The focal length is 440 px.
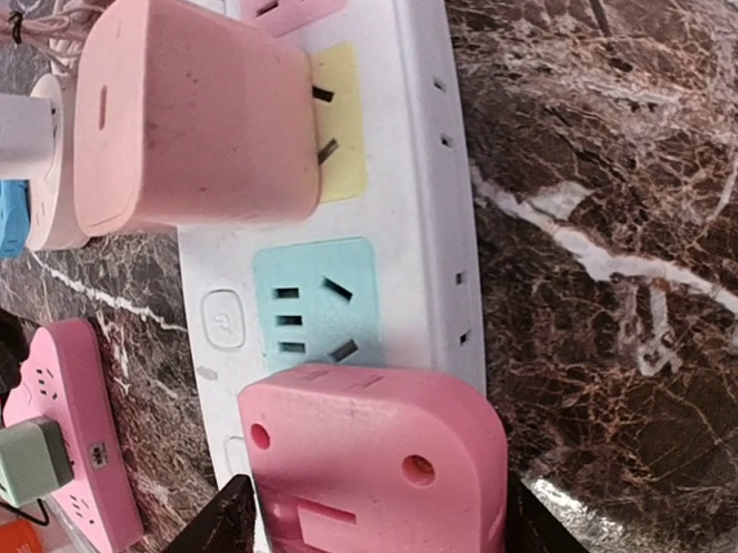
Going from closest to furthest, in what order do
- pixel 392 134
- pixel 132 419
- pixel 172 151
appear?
pixel 172 151
pixel 392 134
pixel 132 419

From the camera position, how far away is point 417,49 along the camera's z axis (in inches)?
3.17

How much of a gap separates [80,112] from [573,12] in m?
0.109

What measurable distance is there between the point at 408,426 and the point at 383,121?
5.6cm

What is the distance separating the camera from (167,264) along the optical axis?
0.173 metres

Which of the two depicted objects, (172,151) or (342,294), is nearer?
(172,151)

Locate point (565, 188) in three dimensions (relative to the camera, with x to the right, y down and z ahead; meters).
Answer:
(0.045, -0.020, 0.093)

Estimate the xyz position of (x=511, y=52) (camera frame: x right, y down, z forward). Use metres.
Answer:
(0.035, -0.055, 0.095)

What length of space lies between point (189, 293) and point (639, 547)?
5.66 inches

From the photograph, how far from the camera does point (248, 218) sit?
8.1 centimetres

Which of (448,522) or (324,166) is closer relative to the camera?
(448,522)

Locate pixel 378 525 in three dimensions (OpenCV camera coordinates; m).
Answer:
(0.002, 0.045, 0.072)

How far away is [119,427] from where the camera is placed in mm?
221

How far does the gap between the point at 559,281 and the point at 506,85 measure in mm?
49

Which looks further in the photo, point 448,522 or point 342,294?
point 342,294

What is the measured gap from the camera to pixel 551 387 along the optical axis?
0.325 ft

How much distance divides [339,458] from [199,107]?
0.064 metres

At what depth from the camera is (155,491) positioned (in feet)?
0.688

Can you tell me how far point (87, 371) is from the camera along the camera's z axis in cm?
21.0

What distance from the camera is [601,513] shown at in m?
0.093

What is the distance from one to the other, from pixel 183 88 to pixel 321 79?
35 mm

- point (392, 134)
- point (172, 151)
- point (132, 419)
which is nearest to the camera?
point (172, 151)

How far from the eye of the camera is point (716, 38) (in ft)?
0.224
